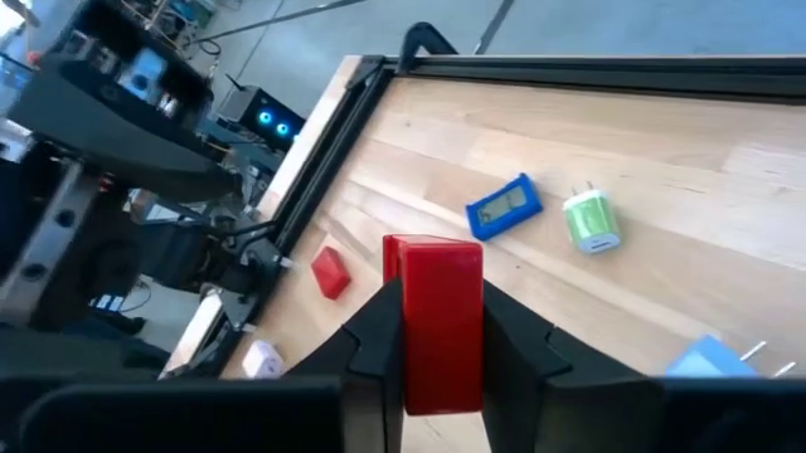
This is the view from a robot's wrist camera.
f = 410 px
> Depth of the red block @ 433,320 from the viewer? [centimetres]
Around 8cm.
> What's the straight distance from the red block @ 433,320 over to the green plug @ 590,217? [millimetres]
Around 235mm.
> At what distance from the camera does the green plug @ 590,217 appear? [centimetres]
Around 28cm.
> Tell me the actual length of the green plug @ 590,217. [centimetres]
Around 4cm.
